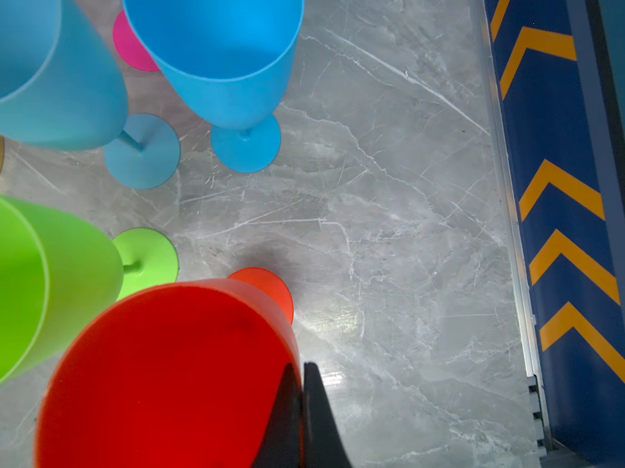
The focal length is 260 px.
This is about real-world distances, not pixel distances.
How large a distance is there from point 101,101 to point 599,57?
1.470 feet

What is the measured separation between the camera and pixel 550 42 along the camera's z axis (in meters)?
0.318

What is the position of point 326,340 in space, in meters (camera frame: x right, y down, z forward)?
(0.014, 0.107, 0.287)

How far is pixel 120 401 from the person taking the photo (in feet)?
0.335

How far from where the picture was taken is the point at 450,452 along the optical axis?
0.302 m

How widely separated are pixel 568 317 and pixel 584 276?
0.053 metres

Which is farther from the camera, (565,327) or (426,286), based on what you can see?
(565,327)

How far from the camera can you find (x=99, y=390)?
0.313 feet

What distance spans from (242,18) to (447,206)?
0.890 ft

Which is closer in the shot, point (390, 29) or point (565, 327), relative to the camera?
point (390, 29)

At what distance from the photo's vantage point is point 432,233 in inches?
12.24

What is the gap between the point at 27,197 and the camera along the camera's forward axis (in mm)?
247

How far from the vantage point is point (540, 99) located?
13.28 inches

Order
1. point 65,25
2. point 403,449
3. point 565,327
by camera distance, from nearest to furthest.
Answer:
point 65,25 < point 403,449 < point 565,327

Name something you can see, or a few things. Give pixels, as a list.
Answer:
- red wine glass (177, 364)

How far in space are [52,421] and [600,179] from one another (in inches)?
17.73

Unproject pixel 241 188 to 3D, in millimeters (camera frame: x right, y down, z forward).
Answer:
(-78, -46, 280)

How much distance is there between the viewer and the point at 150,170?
26.4 centimetres
